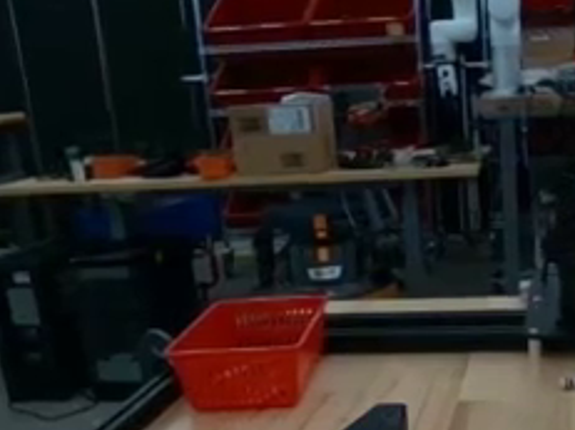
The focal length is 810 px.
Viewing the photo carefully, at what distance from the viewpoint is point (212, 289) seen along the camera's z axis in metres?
3.280

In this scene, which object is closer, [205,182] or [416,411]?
[416,411]

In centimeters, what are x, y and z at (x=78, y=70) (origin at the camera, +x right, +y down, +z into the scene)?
(-90.0, -63.2, 401.3)

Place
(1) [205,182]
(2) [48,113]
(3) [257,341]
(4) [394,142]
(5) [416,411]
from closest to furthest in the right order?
(5) [416,411], (3) [257,341], (1) [205,182], (4) [394,142], (2) [48,113]

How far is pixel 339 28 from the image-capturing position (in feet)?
11.947

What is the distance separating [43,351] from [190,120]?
1.313 meters

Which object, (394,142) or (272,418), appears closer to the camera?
(272,418)

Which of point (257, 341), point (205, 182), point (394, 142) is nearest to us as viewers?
point (257, 341)

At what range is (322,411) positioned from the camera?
66.0cm

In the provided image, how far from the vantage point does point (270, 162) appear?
273.0 centimetres

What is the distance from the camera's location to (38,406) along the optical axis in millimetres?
2958

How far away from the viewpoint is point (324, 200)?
2946 millimetres

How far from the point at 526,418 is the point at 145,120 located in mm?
3486

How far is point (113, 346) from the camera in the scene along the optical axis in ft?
9.720

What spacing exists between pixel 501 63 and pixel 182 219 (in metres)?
1.468

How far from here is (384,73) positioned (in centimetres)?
363.2

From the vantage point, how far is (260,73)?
149.30 inches

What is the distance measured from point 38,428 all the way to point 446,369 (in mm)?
2310

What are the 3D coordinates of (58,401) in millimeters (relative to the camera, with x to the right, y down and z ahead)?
(-779, 659, 3002)

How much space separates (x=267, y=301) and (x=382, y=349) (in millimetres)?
120

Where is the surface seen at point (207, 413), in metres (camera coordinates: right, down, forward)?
(-0.064, 0.167, 0.690)

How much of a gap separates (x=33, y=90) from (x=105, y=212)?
3.323 ft
